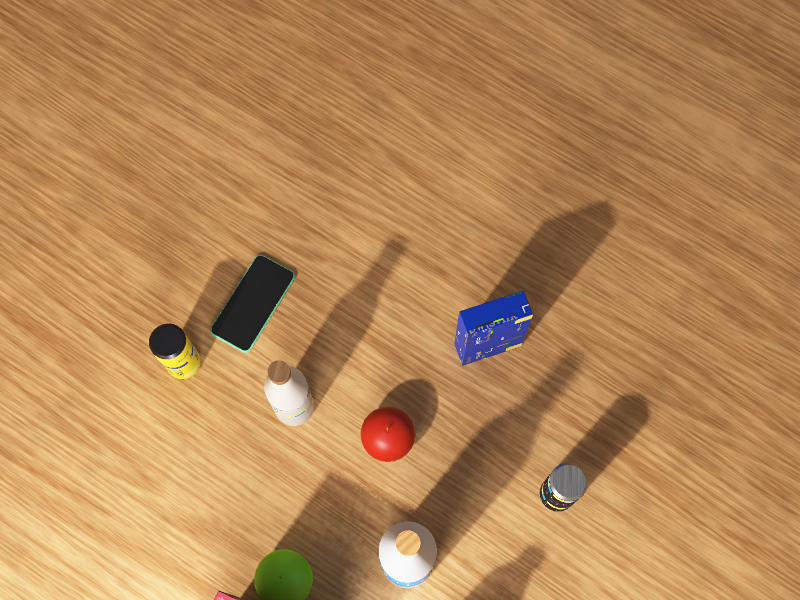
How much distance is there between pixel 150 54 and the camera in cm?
194.4

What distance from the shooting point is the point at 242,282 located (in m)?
1.82

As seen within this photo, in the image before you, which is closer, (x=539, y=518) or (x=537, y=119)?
(x=539, y=518)

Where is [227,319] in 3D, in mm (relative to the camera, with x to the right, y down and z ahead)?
(-266, 30, 1802)

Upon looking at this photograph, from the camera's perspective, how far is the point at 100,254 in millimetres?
1843

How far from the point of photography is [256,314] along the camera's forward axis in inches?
71.04

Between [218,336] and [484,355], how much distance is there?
1.339 ft

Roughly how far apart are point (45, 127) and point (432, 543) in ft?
3.10

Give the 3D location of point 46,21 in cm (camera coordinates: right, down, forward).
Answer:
(-59.3, -46.8, 196.3)

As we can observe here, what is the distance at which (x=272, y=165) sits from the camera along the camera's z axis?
1.89 metres

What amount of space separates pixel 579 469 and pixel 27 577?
81.2cm

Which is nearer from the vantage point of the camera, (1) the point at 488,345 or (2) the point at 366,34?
(1) the point at 488,345

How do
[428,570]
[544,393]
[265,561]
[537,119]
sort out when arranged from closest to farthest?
[428,570], [265,561], [544,393], [537,119]

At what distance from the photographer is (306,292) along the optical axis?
182.3cm

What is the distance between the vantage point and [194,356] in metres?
1.74

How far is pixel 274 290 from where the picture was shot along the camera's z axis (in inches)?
71.48

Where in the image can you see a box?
(492, 327)

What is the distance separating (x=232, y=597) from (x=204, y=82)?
2.840 ft
